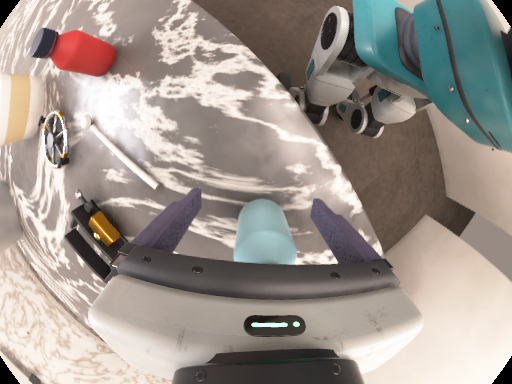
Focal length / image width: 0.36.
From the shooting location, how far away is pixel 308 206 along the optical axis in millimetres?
238

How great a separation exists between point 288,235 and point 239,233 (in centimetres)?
4.7

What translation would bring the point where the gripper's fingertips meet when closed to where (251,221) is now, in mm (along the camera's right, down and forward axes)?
(-6, 16, -32)

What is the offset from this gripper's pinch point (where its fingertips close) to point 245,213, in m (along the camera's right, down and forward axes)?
(-0.013, 0.011, -0.005)

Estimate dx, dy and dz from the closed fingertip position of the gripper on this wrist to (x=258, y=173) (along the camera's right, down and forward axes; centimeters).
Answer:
(0.1, -3.5, 1.4)

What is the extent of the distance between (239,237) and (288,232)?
0.05 meters

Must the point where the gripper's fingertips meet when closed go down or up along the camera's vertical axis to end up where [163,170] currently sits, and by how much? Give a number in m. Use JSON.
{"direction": "up", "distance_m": 0.041}

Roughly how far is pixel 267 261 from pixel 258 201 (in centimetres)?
9.2

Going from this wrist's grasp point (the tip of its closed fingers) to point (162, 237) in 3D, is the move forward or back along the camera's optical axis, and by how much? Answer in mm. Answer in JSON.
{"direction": "back", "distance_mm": 102}

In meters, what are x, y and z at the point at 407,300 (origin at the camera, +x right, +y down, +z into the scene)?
(0.063, 0.045, 0.048)

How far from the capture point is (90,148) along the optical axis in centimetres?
20.1

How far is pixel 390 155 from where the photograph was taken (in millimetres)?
1088

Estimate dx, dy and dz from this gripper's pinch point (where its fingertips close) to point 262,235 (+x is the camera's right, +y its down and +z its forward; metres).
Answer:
(0.004, 0.024, -0.057)

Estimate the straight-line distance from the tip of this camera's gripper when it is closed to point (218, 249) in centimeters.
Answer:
10.6

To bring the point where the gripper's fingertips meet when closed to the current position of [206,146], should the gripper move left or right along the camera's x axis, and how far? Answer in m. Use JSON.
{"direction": "left", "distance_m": 0.061}

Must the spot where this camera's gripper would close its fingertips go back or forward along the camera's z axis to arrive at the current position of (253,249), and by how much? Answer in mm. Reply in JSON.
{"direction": "back", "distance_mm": 62}

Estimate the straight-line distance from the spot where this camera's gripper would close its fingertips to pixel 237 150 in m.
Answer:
0.07

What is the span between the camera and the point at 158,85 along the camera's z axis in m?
0.18

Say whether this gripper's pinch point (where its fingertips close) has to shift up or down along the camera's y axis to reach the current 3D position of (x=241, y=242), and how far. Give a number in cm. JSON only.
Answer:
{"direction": "down", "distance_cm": 3.1}

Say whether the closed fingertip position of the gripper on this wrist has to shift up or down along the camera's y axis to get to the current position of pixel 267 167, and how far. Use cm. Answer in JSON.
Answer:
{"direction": "up", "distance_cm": 4.2}
